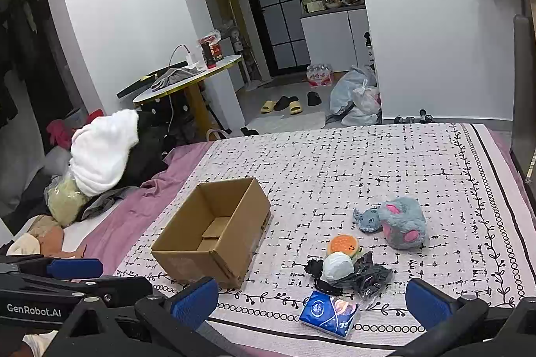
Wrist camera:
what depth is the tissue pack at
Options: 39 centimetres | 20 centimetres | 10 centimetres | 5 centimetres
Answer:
39 centimetres
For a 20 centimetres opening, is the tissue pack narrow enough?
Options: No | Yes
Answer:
Yes
